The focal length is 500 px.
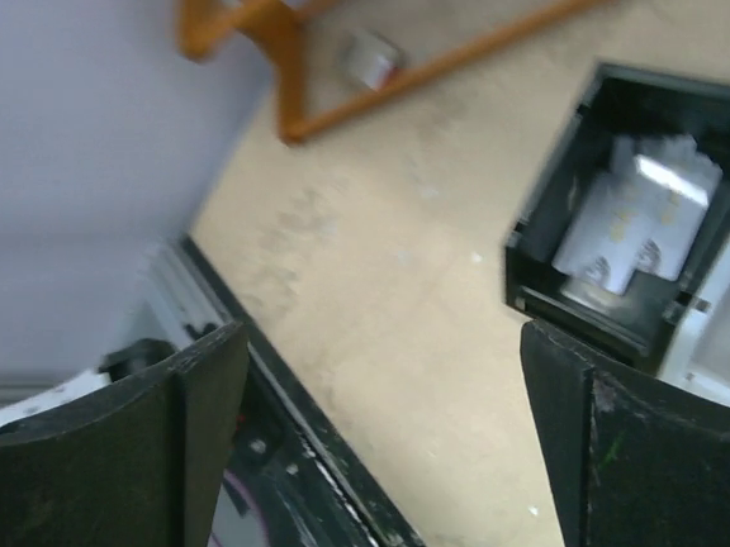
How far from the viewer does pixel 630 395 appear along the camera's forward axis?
85mm

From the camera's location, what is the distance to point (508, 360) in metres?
0.412

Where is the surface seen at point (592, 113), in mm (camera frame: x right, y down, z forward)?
(157, -110, 335)

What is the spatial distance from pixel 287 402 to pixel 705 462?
0.532m

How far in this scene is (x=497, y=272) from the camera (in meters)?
0.432

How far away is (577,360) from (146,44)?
0.654 metres

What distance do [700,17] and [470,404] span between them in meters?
0.355

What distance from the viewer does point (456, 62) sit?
47.4 cm

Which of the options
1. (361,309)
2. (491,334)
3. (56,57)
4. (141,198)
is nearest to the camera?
(491,334)

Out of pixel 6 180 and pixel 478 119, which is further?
pixel 6 180

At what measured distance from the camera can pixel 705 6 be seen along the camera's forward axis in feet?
1.196

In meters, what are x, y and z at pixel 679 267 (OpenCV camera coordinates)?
(0.222, -0.004, 0.339)

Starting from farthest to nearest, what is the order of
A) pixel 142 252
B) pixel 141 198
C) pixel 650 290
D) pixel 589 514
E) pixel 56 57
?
pixel 142 252, pixel 141 198, pixel 56 57, pixel 650 290, pixel 589 514

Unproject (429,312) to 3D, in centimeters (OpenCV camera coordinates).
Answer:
(6.1, 3.7, 46.9)

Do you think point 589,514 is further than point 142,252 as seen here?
No

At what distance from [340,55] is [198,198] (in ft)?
1.061

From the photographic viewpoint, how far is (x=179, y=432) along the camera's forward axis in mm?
102

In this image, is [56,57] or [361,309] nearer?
[361,309]

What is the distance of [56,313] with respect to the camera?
0.737 m

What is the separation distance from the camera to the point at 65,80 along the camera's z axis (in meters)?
0.577

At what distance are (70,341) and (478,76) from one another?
700mm

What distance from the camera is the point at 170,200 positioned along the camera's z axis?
2.429 feet

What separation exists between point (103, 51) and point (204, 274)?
29.5 centimetres
